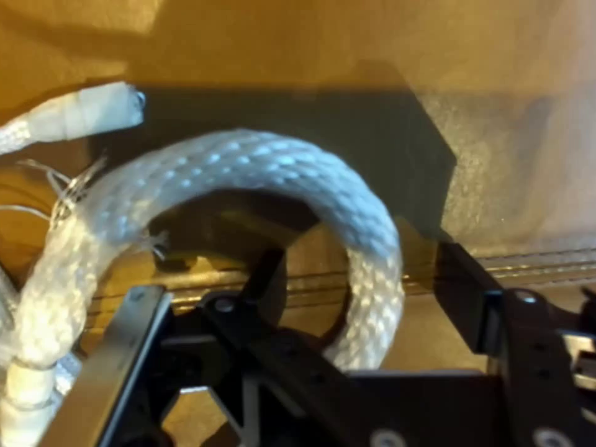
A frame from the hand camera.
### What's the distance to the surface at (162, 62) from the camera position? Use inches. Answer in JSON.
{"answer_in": 4.9}

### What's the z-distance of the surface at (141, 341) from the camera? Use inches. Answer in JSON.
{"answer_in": 3.9}

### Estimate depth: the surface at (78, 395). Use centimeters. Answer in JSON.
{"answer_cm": 8.4}

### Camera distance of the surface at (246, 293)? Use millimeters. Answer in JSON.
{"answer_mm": 127}

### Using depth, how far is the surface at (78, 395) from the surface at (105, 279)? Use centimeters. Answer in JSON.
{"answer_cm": 6.6}

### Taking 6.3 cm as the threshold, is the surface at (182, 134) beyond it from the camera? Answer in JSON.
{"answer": true}

